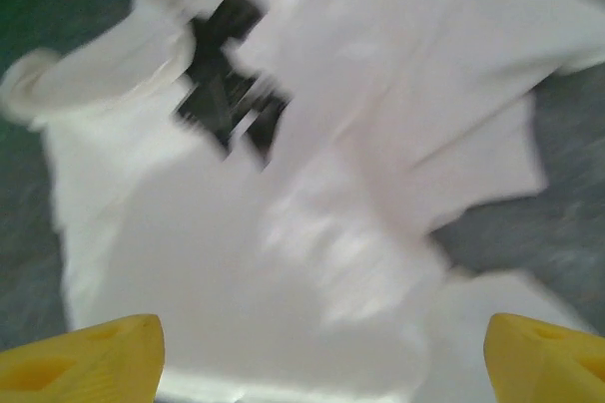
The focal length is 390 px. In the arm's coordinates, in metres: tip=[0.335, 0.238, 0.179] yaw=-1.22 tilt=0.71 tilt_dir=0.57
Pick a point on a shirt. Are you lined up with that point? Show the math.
Shirt: at (300, 249)
Where the gripper would land, going straight down: (372, 299)
Offset right in the image ~ -0.047 m
Offset up in the image ~ 0.032 m
Image right, in the arm's axes = (cos(yaw), sin(yaw)) = (cos(-1.22), sin(-1.22)) = (0.344, -0.939)
Image up, in the arm's axes = (-sin(yaw), cos(yaw)) = (0.939, 0.344)
Move = offset right * image right + offset up * image up = -0.047 * (0.344, -0.939) + 0.032 * (0.939, 0.344) = (0.014, 0.055) m
New position = tip + move = (0.335, 0.238) + (0.014, 0.055) = (0.349, 0.293) m
Distance to move = sqrt(0.014**2 + 0.055**2) = 0.057 m
Lined up (within 0.02 m)? 0.057 >= 0.02, so no
